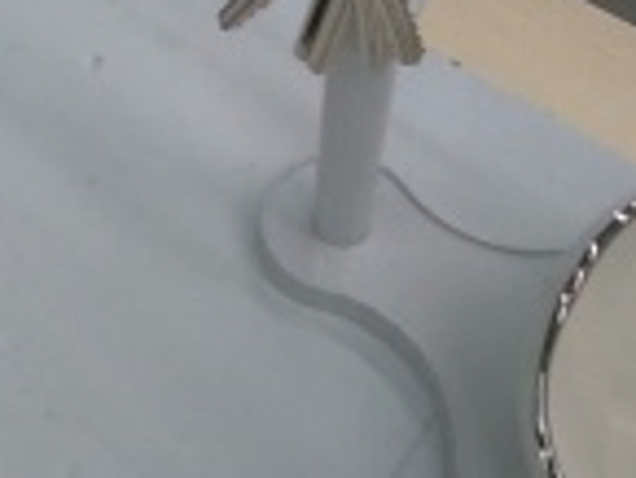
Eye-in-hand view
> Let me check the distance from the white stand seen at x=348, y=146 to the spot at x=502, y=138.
10.7 centimetres
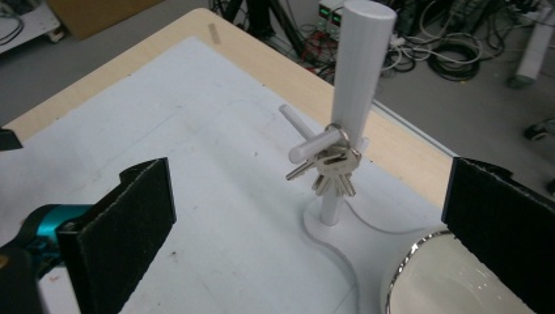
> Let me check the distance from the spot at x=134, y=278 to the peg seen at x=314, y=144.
9.4 centimetres
